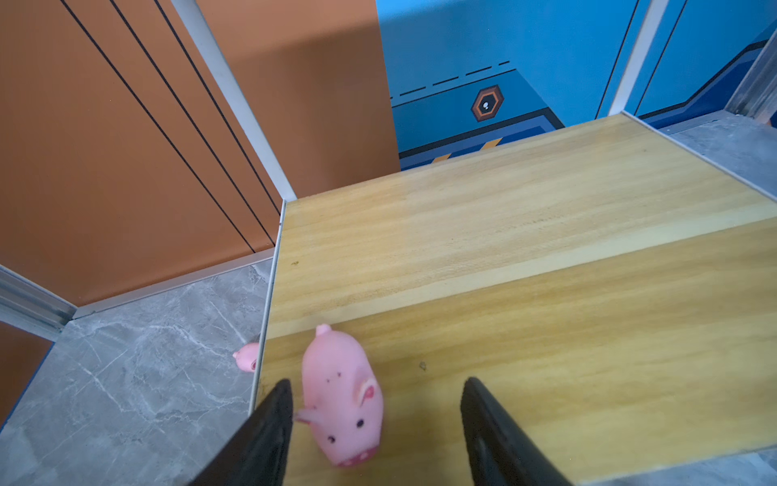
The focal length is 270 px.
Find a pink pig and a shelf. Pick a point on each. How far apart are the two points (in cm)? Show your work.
Pink pig: pixel (342, 399), depth ≈ 10.1 cm
Shelf: pixel (504, 294), depth ≈ 14.3 cm
Difference across the image ≈ 8.4 cm
Depth difference = 14.3 - 10.1 = 4.2 cm
Total distance = √(difference across the image² + depth difference²) = √(8.4² + 4.2²) = 9.4 cm
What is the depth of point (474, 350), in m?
0.13
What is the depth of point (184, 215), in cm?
40.2
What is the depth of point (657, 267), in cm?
13.6
